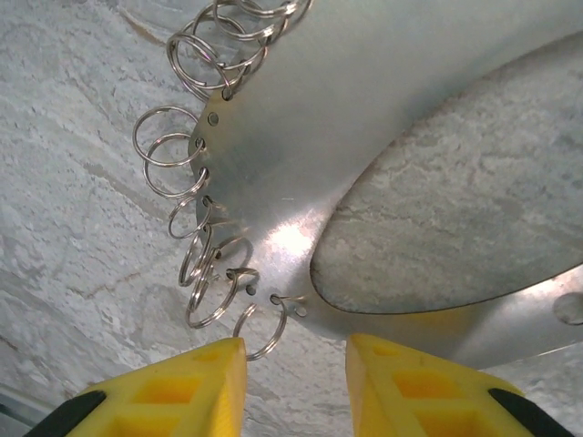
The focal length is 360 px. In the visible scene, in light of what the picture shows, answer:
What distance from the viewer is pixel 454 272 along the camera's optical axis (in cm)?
10.1

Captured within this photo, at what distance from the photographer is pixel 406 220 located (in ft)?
0.338

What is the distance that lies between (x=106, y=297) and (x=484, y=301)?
14.8 cm

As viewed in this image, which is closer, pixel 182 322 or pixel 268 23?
pixel 268 23

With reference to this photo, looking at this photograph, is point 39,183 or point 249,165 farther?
point 39,183

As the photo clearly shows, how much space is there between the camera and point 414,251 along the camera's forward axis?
104 millimetres

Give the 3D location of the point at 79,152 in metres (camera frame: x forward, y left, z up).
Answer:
(0.143, 0.086, 0.027)

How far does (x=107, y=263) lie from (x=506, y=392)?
0.147 m

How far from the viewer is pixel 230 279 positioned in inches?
5.10

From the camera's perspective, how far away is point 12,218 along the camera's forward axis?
0.548ft

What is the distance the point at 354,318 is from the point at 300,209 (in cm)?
3.9

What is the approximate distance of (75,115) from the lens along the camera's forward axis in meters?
0.139

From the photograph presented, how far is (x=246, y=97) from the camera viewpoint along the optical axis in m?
0.110

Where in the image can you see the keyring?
(202, 184)

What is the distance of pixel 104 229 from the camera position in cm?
14.7

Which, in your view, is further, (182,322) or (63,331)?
(63,331)

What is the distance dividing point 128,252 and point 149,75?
0.229 ft

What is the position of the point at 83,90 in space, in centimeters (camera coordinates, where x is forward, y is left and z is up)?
(13.5, 8.0, 4.9)
